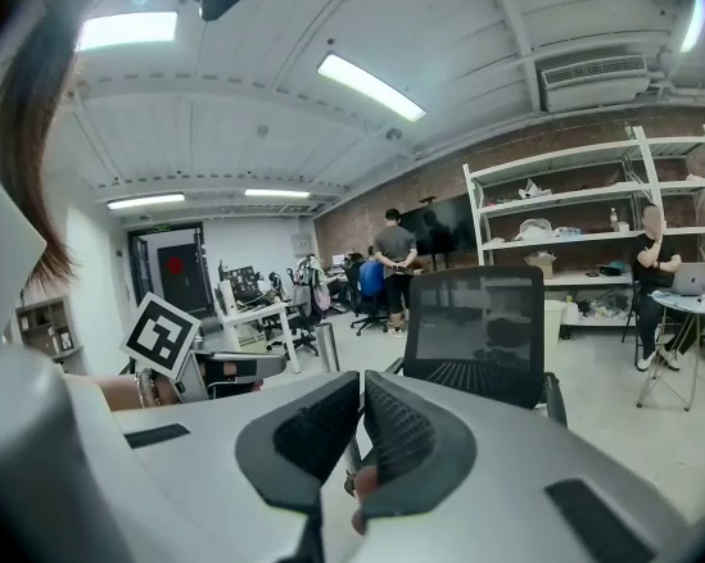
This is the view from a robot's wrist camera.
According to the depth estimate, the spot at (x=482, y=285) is 0.60 meters from the camera.
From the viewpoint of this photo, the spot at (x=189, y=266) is 4.37 meters away.
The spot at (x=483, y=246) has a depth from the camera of 1.95 meters.
